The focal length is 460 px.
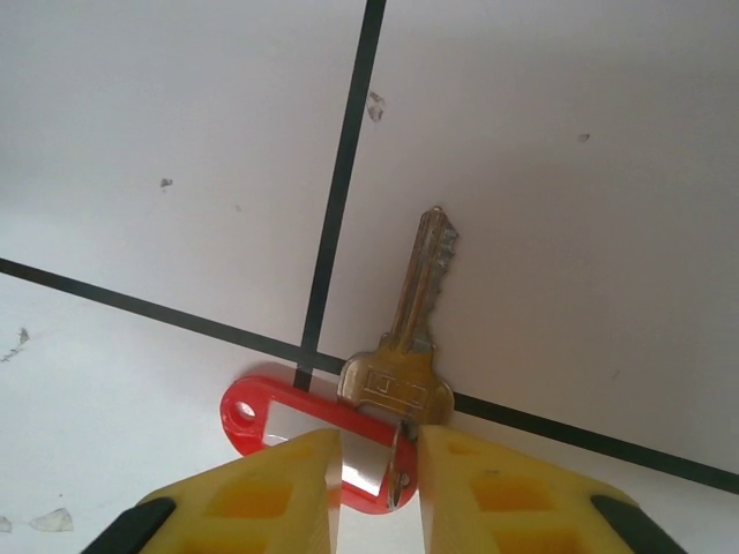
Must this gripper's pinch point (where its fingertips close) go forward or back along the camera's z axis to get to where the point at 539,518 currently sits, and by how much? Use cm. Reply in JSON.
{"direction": "back", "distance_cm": 3.5}

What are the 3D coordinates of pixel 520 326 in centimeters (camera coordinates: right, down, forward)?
(3.1, 0.9, 9.2)

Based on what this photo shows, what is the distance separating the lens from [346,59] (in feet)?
0.302

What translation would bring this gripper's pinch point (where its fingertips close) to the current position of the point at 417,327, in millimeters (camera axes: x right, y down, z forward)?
(8, -25, 3)

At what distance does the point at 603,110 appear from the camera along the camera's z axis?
83 mm

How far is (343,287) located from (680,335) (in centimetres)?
6.7

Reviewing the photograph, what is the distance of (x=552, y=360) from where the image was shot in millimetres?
92

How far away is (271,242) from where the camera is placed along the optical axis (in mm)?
102

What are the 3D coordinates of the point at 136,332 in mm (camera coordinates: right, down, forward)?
(-58, 13, 114)

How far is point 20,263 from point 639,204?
0.147 meters

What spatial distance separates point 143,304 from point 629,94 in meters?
0.114

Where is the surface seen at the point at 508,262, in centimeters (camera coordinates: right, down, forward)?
(2.8, -0.4, 9.1)

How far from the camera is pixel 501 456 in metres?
0.075

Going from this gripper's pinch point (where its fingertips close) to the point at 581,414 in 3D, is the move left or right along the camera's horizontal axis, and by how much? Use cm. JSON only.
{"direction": "right", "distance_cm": 4.1}

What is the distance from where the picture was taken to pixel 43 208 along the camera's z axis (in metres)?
0.115

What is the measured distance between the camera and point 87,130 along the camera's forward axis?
4.27 inches

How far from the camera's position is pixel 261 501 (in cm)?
7.2

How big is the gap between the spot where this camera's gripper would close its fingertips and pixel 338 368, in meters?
0.020

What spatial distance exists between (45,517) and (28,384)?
0.040 metres

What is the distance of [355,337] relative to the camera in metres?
0.100

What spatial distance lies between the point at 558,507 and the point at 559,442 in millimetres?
36

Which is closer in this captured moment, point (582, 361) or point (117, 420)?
point (582, 361)

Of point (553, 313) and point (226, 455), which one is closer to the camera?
point (553, 313)

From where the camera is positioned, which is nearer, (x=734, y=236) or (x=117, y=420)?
(x=734, y=236)

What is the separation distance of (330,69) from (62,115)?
6.9 cm
